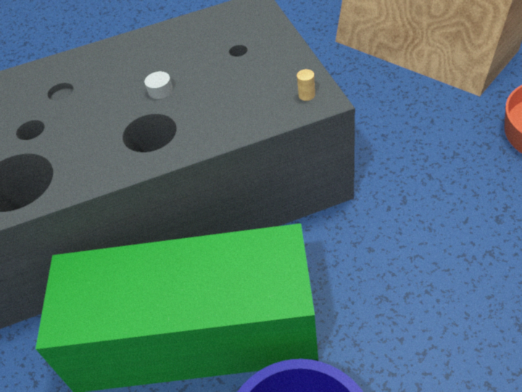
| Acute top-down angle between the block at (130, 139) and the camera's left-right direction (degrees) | 20 deg |
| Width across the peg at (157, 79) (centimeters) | 1.3 centimetres |
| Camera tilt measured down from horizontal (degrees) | 49 deg |
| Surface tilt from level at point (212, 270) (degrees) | 0 deg |
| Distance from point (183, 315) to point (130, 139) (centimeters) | 9.7 centimetres |
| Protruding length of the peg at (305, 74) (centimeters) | 1.2 centimetres |
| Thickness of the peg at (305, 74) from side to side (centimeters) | 0.8 centimetres |
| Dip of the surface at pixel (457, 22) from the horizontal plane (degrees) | 72 deg |
